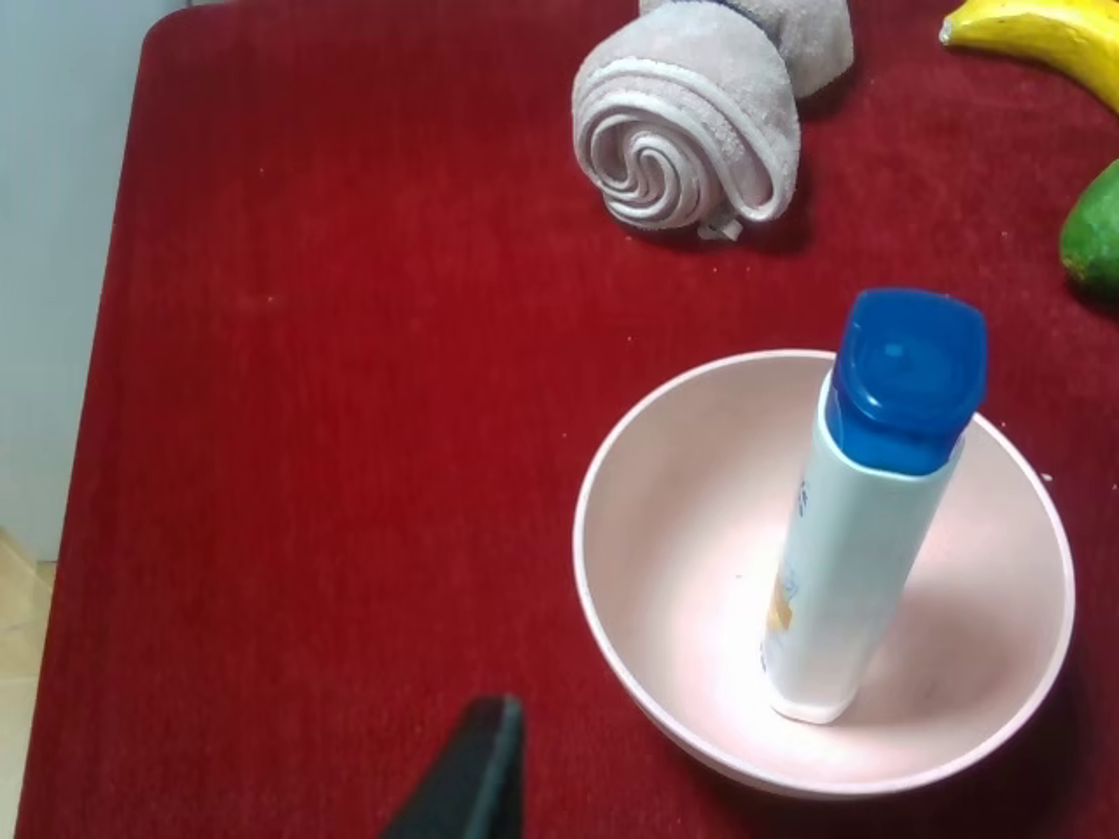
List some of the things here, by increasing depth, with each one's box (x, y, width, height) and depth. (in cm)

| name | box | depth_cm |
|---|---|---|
| white bottle blue cap | [825, 288, 163, 187] | 23.0 |
| pink bowl | [573, 350, 501, 447] | 36.9 |
| rolled gray towel | [572, 2, 227, 236] | 41.6 |

